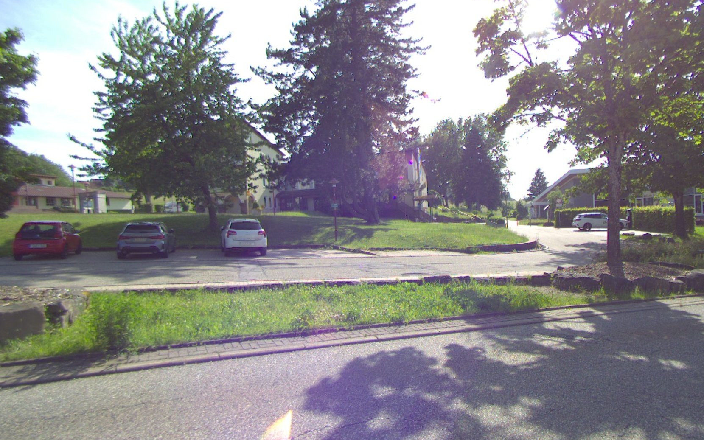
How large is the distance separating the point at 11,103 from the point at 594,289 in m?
22.2

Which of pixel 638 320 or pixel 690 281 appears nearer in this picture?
pixel 638 320

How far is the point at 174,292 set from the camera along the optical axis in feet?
25.8

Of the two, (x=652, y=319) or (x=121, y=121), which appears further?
(x=121, y=121)

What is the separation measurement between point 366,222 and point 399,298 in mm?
22418

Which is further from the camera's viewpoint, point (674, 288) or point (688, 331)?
point (674, 288)

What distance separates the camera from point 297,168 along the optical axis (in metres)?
29.0

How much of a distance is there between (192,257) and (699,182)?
28666mm

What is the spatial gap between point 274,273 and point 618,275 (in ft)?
29.9

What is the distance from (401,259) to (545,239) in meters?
13.6

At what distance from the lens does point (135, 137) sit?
23.3 m

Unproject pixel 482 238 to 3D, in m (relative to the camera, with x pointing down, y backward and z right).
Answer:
(0.93, -21.70, 6.93)

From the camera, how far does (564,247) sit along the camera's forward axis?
838 inches

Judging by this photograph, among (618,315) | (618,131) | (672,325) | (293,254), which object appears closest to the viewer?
(672,325)

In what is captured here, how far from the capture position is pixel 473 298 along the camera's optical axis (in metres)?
7.34

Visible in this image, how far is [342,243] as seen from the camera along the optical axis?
22452mm

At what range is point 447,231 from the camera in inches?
935

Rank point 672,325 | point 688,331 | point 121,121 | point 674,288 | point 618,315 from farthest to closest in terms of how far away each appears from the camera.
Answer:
point 121,121 → point 674,288 → point 618,315 → point 672,325 → point 688,331

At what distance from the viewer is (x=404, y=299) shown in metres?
7.26

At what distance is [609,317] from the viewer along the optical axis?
686cm

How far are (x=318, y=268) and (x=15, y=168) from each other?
15639 mm

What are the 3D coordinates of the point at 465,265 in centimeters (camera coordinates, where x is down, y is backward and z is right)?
(155, -1455, 404)

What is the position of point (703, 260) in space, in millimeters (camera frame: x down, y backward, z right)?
(1151, -11787, 10440)
